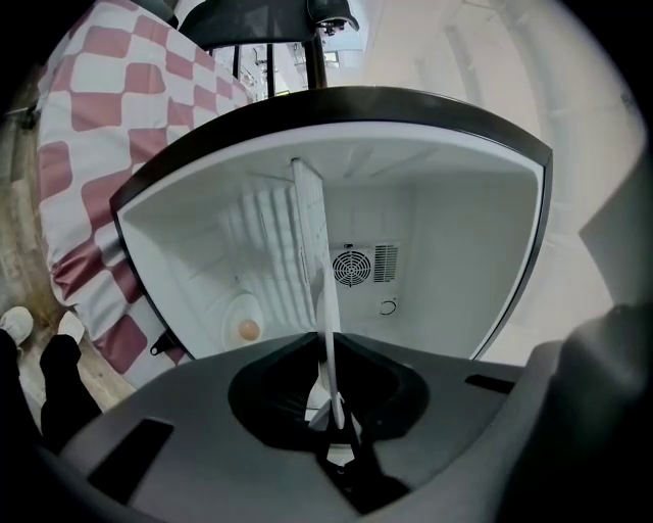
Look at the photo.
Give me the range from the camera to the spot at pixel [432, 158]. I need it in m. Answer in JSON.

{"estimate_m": 0.086}

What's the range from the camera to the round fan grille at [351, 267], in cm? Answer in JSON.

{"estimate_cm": 30.7}

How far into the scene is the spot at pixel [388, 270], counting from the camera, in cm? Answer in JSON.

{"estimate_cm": 31.4}

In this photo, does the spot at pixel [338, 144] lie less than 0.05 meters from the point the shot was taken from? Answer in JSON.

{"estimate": false}

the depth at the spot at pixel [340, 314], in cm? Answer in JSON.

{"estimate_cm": 37.2}

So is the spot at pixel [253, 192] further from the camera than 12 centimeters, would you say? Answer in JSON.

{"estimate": true}

